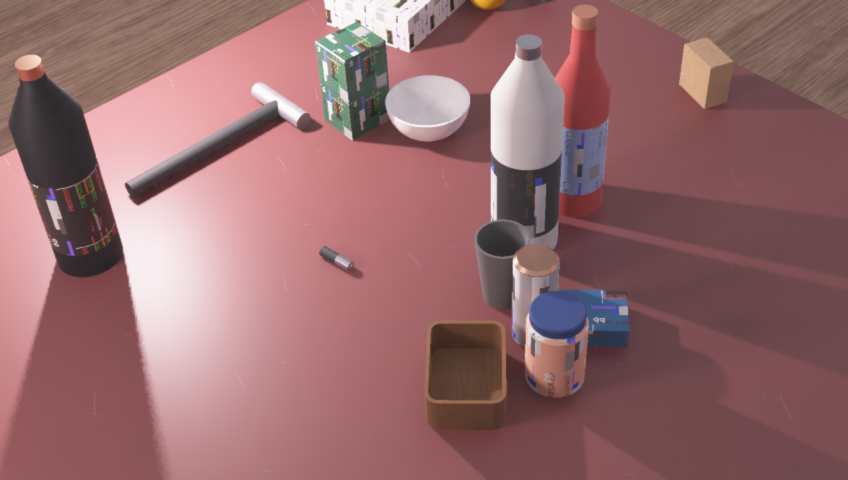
The bottle near column 583, row 119 lies at a distance from the box near column 706, row 72 of about 0.33 metres.
Of the two, the can near column 531, row 283 and the box near column 706, row 72, the farther is the box.
Out of the bottle near column 583, row 119 and the spot at pixel column 291, row 0, closest to the camera is the bottle near column 583, row 119.
Along the camera's viewing axis, the spot at pixel column 126, row 285 is 1.56 metres out.
Measured from the camera, the closer of the spot at pixel column 367, row 45 and the spot at pixel column 546, row 378 is the spot at pixel column 546, row 378.
The distance between the lens and the spot at pixel column 224, row 62 is 1.92 metres.
From the viewpoint of this photo, the spot at pixel column 45, row 89 is 1.41 metres away.
